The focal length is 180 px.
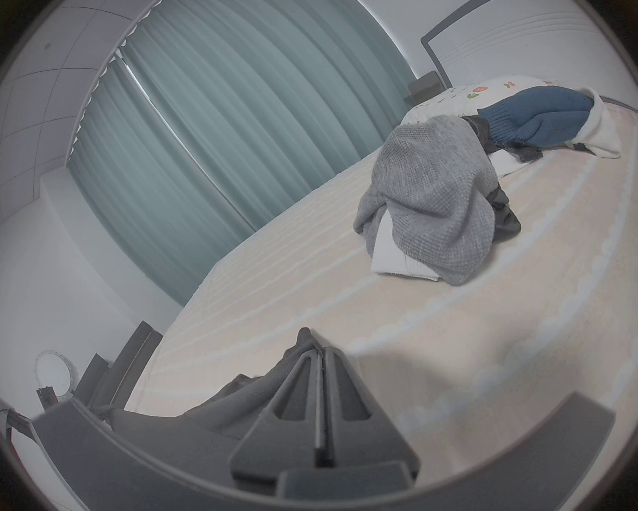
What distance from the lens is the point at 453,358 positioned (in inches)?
4.11

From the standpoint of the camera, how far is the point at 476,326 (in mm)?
108

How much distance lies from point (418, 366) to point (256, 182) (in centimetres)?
142.4

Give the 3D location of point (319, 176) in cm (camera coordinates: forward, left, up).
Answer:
(125.6, -0.7, 57.4)

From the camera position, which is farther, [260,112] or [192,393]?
[260,112]

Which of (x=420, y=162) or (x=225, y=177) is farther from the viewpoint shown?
(x=225, y=177)

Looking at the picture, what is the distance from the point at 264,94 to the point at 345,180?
934 millimetres

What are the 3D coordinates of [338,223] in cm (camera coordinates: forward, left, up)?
(42.0, -4.5, 7.4)

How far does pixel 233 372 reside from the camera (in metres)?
0.234

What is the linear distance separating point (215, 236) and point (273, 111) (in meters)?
1.137

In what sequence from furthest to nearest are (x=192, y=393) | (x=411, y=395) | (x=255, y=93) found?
(x=255, y=93)
(x=192, y=393)
(x=411, y=395)

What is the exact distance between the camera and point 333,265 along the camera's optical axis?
298 millimetres

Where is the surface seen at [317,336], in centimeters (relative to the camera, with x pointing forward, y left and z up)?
(20.4, 0.2, -9.5)

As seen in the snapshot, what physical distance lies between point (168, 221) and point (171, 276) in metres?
0.756

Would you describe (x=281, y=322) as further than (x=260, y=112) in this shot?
No

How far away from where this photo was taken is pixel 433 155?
0.151 m

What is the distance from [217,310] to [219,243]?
123.3 centimetres

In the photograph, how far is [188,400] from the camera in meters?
0.241

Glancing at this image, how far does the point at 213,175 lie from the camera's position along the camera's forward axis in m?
1.227

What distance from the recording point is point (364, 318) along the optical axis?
0.605 ft

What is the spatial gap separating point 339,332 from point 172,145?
1.781 metres

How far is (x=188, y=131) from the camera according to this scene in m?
1.023

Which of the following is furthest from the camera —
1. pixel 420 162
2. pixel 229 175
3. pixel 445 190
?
pixel 229 175
